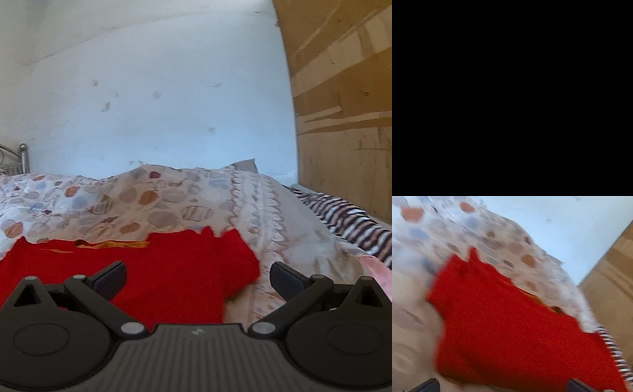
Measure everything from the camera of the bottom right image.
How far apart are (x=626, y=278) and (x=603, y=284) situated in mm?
226

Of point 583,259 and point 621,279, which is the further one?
point 583,259

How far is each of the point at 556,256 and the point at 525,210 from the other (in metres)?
0.483

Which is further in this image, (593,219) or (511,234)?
(593,219)

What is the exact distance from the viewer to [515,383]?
0.703 ft

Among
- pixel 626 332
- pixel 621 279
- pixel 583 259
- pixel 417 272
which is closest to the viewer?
pixel 417 272

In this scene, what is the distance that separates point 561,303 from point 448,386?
561 millimetres

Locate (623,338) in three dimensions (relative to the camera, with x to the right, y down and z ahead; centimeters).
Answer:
(70.4, 24.7, 107.7)

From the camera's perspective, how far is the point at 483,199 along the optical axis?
4.725 ft

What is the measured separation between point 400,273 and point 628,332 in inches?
48.72

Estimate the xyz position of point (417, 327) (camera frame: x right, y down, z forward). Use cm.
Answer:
(-10.7, 3.5, 20.2)

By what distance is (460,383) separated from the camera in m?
0.186

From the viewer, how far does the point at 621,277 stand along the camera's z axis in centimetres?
137.3

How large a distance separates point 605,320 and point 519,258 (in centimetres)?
93.9

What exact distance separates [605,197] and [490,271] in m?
1.649

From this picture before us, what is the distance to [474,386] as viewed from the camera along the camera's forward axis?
0.194 metres

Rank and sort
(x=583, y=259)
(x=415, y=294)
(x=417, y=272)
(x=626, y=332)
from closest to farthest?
(x=415, y=294) → (x=417, y=272) → (x=626, y=332) → (x=583, y=259)

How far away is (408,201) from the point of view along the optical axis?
17.15 inches

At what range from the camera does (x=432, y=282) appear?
0.930ft

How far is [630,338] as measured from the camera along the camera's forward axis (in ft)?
3.385

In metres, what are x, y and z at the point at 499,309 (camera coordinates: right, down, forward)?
(-0.019, 0.023, 0.297)

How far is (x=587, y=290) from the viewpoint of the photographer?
1667mm

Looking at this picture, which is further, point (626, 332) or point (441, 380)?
point (626, 332)
